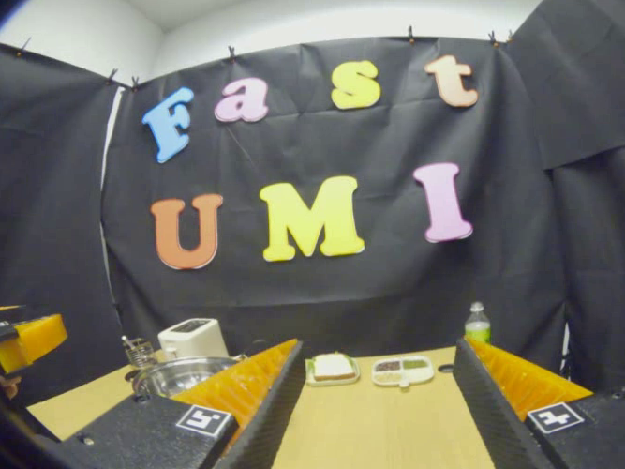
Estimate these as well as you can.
**Question:** Tell me how far it is between the spot at pixel 369,121 and the spot at pixel 354,422. (in cm)
**Answer:** Roughly 110.1 cm.

**Question:** How far does the camera sit from the spot at pixel 361,349 in cm?
**Answer:** Estimated at 100.7 cm.

**Question:** Estimate the camera's range to the spot at pixel 354,422. (in cm)
**Answer:** Roughly 51.2 cm from the viewpoint.

**Question:** The spot at pixel 190,86 nearer to the lens than the spot at pixel 606,357? Reply YES or NO.
**Answer:** NO.

**Question:** What's the camera's distance to the spot at pixel 369,121 in cm?
**Answer:** 107.2 cm.

**Question:** What's the straight distance from the spot at pixel 361,349 over to the spot at pixel 606,357 in cm?
**Answer:** They're about 86.8 cm apart.

